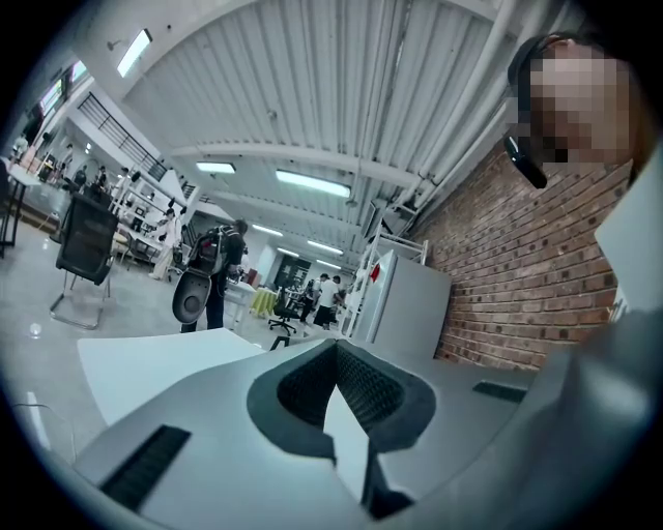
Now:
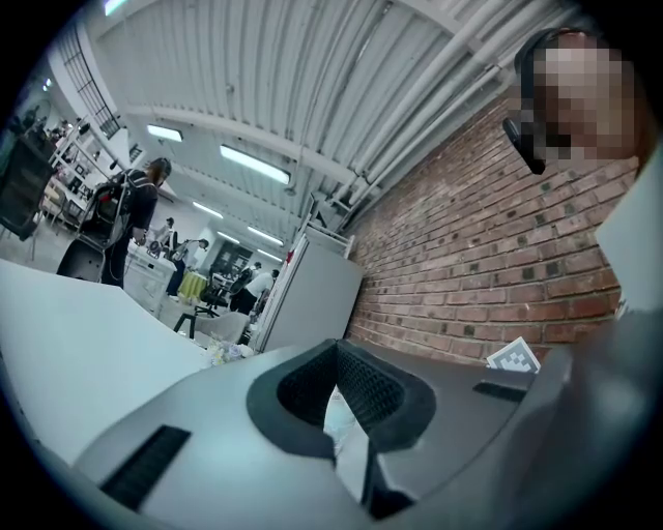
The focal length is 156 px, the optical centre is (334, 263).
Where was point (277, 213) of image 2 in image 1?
[335, 225]
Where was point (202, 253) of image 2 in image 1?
[265, 269]
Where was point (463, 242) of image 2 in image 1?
[553, 249]
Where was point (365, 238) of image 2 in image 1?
[440, 242]
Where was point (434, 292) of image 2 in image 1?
[531, 299]
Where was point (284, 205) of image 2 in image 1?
[341, 216]
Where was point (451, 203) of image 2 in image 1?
[534, 206]
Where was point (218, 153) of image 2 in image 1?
[272, 178]
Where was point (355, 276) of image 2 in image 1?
[444, 285]
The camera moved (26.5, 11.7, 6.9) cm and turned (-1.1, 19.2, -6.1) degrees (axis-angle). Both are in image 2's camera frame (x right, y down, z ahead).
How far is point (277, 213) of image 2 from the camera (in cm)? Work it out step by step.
In image 1: (335, 225)
Lens distortion: small
With the camera's turn undone = (335, 225) rotated by (1.1, -19.2, 6.1) degrees = (285, 217)
Disparity in x = 285 − 277 = 8 px, too small to triangulate
Depth by eye ≈ 358.1 cm
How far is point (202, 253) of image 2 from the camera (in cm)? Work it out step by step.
In image 1: (265, 269)
Lens distortion: too large to triangulate
Depth by eye ≈ 419.6 cm
